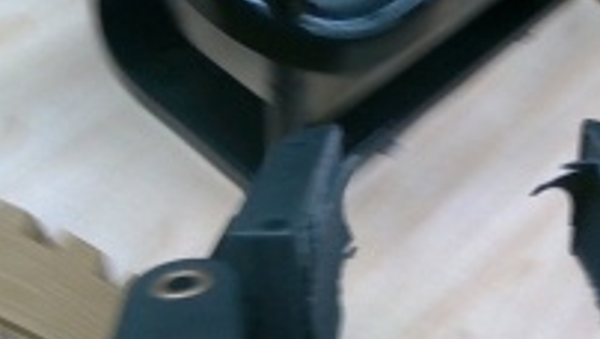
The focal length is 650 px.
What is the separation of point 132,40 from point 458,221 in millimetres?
192

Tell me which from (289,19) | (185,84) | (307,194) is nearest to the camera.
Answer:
(307,194)

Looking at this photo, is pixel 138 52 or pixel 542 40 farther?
pixel 542 40

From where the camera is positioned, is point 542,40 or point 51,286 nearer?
point 51,286

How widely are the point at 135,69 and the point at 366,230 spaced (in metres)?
0.14

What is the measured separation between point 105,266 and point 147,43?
0.13 meters

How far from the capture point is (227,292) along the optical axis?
0.07m

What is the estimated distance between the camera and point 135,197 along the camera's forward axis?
30.7 cm

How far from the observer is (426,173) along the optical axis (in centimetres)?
33.0

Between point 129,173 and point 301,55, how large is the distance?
4.98 inches

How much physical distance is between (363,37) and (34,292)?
0.16 meters

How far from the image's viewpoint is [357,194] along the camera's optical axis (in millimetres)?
318

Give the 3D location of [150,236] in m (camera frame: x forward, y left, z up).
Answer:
(0.294, 0.063, -0.029)

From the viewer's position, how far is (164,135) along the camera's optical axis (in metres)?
0.33

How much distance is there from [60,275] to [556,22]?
13.53 inches

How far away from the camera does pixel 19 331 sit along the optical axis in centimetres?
25.5

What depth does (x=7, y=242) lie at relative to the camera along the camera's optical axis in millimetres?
276

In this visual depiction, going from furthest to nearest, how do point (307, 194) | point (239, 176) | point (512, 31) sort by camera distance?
1. point (512, 31)
2. point (239, 176)
3. point (307, 194)

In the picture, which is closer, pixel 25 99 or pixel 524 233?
pixel 524 233

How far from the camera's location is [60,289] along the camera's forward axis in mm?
266

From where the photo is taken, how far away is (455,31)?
0.39m

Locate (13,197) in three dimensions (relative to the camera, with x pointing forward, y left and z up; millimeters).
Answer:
(302, 121, -13)

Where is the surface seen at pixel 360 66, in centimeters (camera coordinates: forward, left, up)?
(23.5, -2.3, 3.7)
